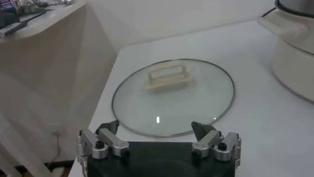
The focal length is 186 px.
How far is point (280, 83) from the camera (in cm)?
37.8
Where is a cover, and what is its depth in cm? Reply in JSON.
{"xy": [173, 96], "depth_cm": 42.0}
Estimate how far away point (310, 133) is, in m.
0.277
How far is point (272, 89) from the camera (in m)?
0.368
